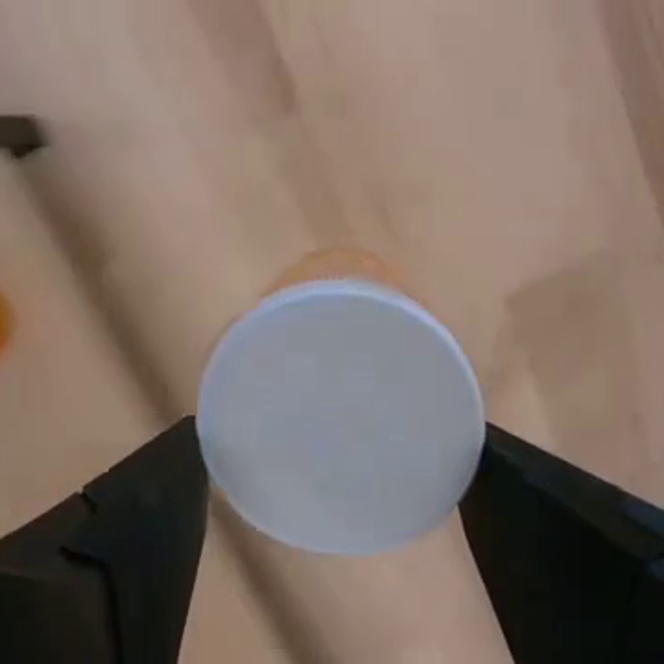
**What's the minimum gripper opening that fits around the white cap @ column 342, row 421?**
41 mm

